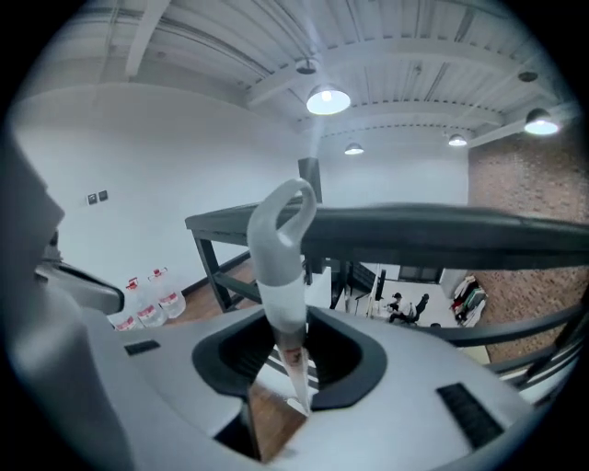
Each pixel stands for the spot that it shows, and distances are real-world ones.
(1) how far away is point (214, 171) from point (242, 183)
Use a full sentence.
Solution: The distance of point (242, 183) from point (214, 171) is about 0.55 metres.
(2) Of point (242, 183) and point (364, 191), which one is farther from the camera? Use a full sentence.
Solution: As for point (364, 191) and point (242, 183), the farther away is point (364, 191).
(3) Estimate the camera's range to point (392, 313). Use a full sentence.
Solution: Seen from the camera, point (392, 313) lies at a depth of 3.44 metres.
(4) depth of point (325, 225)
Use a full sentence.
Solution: The camera sees point (325, 225) at a depth of 0.18 metres.
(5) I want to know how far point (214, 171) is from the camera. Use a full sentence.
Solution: Point (214, 171) appears at a camera distance of 1.82 metres.
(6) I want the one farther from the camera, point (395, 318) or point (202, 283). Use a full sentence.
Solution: Of the two, point (395, 318) and point (202, 283), the farther is point (395, 318).
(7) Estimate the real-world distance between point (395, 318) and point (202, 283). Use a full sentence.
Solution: The vector from point (395, 318) to point (202, 283) has a length of 5.03 metres.
